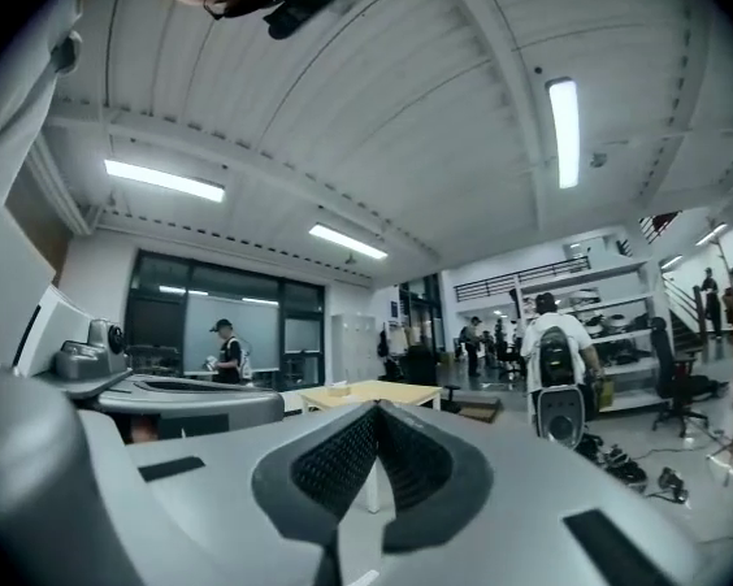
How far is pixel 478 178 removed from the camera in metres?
1.808

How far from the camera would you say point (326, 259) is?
3.812 metres

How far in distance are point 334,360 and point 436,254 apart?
2858 millimetres

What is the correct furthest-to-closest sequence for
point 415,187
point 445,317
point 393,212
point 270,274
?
point 445,317, point 270,274, point 393,212, point 415,187

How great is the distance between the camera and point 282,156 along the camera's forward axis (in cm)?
157.8

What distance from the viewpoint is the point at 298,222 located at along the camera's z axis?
263.2 centimetres

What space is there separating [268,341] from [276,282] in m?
1.150

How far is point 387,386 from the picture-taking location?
192.0 cm

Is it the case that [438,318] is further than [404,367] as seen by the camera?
Yes

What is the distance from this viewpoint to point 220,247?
8.991ft

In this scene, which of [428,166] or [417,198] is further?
[417,198]

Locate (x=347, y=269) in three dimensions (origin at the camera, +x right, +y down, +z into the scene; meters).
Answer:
(-0.423, -0.524, 4.389)

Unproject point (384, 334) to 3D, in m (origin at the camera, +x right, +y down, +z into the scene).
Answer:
(0.420, 1.008, 4.672)

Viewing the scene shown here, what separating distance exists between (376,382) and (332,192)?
87.36 inches

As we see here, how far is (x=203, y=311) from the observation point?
273.8cm

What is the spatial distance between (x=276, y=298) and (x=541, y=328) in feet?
13.162

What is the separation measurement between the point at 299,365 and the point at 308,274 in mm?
1823

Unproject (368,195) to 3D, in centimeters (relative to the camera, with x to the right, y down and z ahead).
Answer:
(1.4, -113.2, 217.0)

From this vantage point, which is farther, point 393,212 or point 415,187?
point 393,212

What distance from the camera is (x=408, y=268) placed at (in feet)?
13.705

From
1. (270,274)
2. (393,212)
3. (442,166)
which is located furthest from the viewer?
(270,274)

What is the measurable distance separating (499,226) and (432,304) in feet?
11.081

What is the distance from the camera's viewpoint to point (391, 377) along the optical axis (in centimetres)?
452.4
